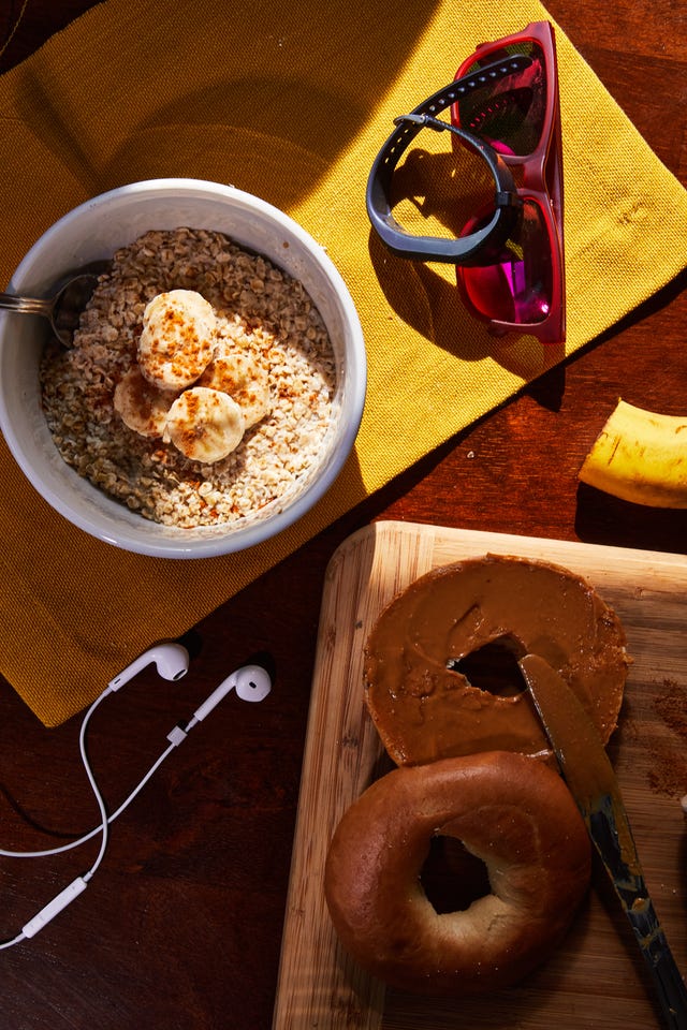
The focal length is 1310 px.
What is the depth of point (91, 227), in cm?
52.4
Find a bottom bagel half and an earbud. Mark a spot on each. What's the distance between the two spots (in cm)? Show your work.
Bottom bagel half: pixel (490, 833), depth ~ 53.1 cm
Earbud: pixel (243, 687), depth ~ 56.8 cm
Difference in the image plane ~ 11.6 cm
Depth difference = 56.8 - 53.1 = 3.7 cm
Distance = sqrt(difference in the image plane**2 + depth difference**2) = sqrt(11.6**2 + 3.7**2) = 12.2 cm
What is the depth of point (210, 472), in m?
0.535
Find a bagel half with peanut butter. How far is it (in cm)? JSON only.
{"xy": [465, 632], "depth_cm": 55.0}
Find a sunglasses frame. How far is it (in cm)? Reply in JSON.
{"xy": [535, 182], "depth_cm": 56.3}
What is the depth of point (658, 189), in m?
0.579
